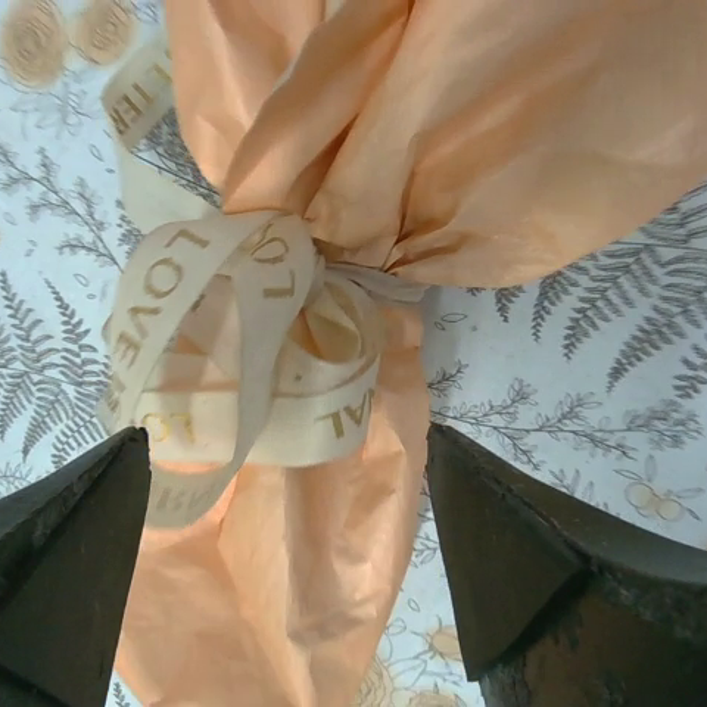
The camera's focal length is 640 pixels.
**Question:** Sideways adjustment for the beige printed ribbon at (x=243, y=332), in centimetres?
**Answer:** left by 1.1 centimetres

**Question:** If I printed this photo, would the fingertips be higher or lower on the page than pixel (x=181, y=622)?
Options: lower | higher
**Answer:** higher

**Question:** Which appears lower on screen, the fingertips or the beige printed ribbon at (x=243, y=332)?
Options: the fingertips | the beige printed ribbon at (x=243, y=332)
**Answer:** the fingertips

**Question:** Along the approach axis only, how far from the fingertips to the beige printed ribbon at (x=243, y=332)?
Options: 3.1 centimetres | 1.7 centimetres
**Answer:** 3.1 centimetres

